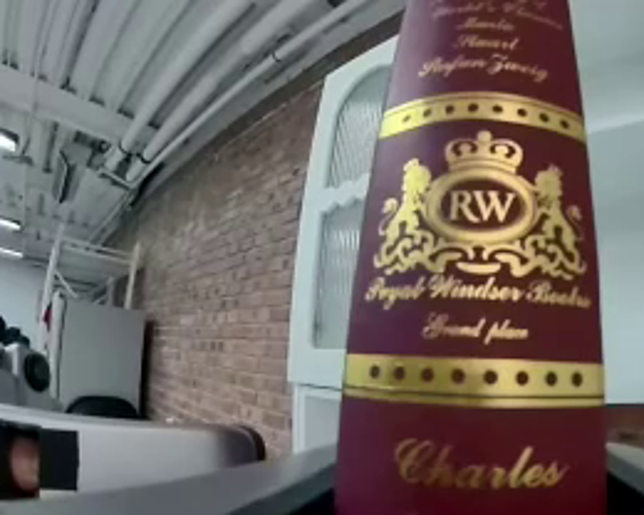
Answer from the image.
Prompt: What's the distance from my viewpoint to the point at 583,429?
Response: The point at 583,429 appears at a camera distance of 55 mm.

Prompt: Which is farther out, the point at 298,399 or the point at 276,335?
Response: As for the point at 298,399 and the point at 276,335, the farther away is the point at 276,335.

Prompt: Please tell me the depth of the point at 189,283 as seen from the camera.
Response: Looking through the camera, the point at 189,283 is about 2164 mm away.

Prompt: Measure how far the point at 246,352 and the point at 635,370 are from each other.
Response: The point at 635,370 lies at a distance from the point at 246,352 of about 1334 mm.

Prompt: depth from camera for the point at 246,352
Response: The estimated depth of the point at 246,352 from the camera is 1505 mm.

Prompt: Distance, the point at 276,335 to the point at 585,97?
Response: Measured point to point, the point at 276,335 and the point at 585,97 are 1180 mm apart.

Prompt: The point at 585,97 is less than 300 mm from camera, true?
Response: Nope

